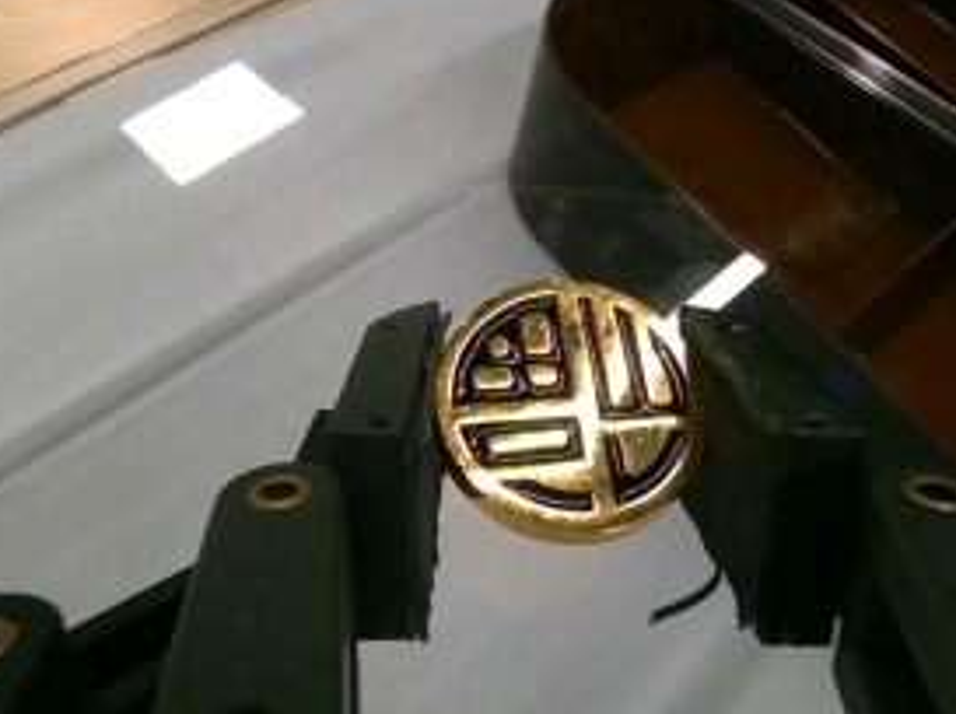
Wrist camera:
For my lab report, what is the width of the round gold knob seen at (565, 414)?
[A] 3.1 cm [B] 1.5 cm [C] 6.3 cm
[A] 3.1 cm
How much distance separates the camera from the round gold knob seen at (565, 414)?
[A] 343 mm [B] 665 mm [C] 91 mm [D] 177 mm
[C] 91 mm
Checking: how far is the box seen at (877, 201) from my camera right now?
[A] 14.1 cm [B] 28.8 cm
[B] 28.8 cm
